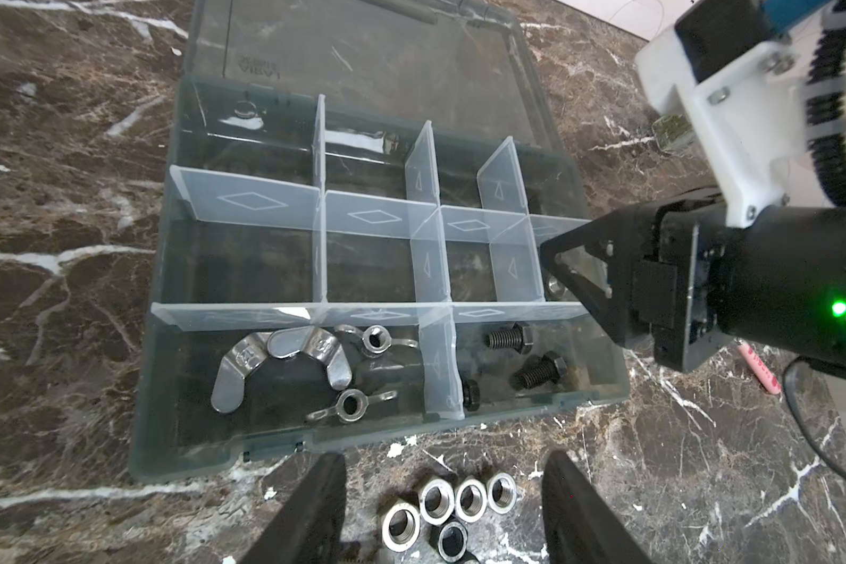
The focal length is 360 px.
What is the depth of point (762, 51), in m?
0.14
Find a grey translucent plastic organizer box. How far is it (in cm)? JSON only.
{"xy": [342, 212], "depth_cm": 22.8}
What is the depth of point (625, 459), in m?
0.31
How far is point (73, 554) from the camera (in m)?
0.16
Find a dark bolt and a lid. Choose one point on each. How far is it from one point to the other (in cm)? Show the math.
Dark bolt: pixel (516, 336), depth: about 27.7 cm
Lid: pixel (313, 24), depth: about 30.9 cm
Offset across the image: about 29.8 cm
Depth offset = 30.9 - 27.7 = 3.2 cm
Straight-line distance = sqrt(offset across the image^2 + depth offset^2) = sqrt(29.8^2 + 3.2^2) = 30.0 cm
